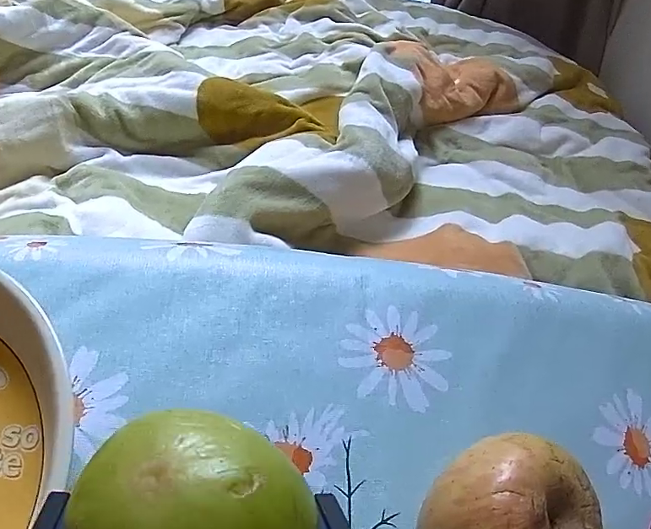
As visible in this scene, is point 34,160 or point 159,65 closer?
point 34,160

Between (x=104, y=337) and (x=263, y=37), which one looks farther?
(x=263, y=37)

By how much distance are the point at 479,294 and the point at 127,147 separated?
474mm

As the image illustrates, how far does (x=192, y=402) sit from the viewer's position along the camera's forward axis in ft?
0.67

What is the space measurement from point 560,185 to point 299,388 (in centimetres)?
61.3

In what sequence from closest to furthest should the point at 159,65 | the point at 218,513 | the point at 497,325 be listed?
the point at 218,513, the point at 497,325, the point at 159,65

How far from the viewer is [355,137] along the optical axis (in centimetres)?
53.3

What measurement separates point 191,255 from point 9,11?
0.66 m

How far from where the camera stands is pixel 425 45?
844mm

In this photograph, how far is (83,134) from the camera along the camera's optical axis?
573 millimetres

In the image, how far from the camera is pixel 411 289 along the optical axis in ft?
0.87

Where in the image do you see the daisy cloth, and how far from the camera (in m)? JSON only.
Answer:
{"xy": [272, 324], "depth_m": 0.236}

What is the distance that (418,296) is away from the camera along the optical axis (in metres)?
0.26

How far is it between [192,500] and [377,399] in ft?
0.48

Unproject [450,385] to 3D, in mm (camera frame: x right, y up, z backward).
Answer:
(59, -53, -231)

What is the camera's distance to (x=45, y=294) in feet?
0.75

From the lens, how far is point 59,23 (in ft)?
2.24

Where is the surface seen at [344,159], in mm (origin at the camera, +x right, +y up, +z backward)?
(21, 101, -497)
